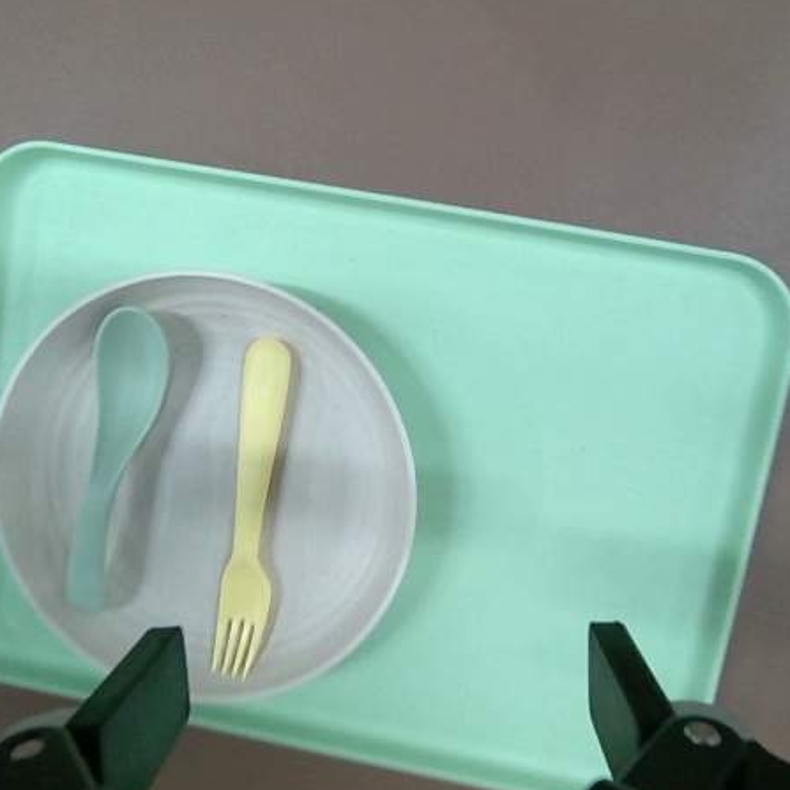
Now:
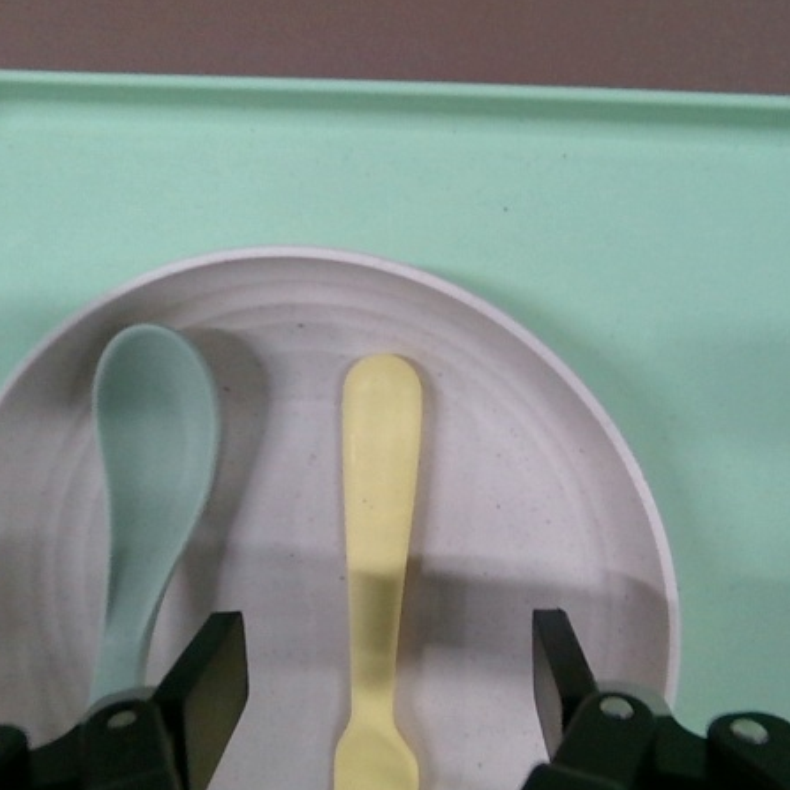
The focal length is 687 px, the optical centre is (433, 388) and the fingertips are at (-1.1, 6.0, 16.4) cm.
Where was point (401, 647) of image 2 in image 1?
[267, 515]
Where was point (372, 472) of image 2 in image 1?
[257, 408]
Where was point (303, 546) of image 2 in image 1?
[213, 449]
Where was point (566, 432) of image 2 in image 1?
[370, 394]
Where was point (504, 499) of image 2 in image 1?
[336, 430]
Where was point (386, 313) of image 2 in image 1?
[274, 314]
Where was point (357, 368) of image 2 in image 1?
[255, 344]
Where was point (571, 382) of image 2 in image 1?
[367, 365]
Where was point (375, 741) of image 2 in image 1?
[246, 569]
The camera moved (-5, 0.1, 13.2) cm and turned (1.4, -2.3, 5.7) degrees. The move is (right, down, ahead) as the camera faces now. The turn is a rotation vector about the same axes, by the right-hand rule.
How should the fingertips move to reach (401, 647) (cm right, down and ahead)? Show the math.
Same point in image 1: (267, 515)
Lens distortion: small
Corrected for the turn = (267, 515) rotated by (-1.4, 2.3, -5.7) degrees = (309, 546)
Shift in y = 546 - 647 = -101 px
Pixels from centre = 546 - 388 = 158 px
Depth = (focal length × move down - pixels from centre × move ahead) / shift = (687 × 0.1 - 158 × 13.2) / (-101) = (68.7 - 2085.6) / (-101) = -2016.9 / (-101) = 20.0 cm
Right of the camera = (x - centre x) × depth / focal length = (401 - 433) × 20.0 / 687 = -0.9 cm
Down from the camera = (y - centre y) × depth / focal length = (647 - 388) × 20.0 / 687 = 7.5 cm
Offset = (right, down, depth) - fingertips = (-0.9, 7.5, 20.0) - (-1.1, 6.0, 16.4) = (0.2, 1.5, 3.6) cm
Between the fingers? no
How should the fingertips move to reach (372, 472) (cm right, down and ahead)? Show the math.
Same point in image 1: (257, 408)
Lens distortion: small
Corrected for the turn = (257, 408) rotated by (-1.4, 2.3, -5.7) degrees = (290, 440)
Shift in x = 290 - 372 = -82 px
Pixels from centre = 290 - 433 = -143 px
Depth = (focal length × move right - pixels from centre × move ahead) / shift = (687 × (-5) - (-143) × 13.2) / (-82) = (-3435 - (-1887.6)) / (-82) = -1547.4 / (-82) = 18.9 cm
Right of the camera = (x - centre x) × depth / focal length = (372 - 433) × 18.9 / 687 = -1.7 cm
Down from the camera = (y - centre y) × depth / focal length = (472 - 388) × 18.9 / 687 = 2.3 cm
Offset = (right, down, depth) - fingertips = (-1.7, 2.3, 18.9) - (-1.1, 6.0, 16.4) = (-0.6, -3.7, 2.5) cm
Between the fingers? no
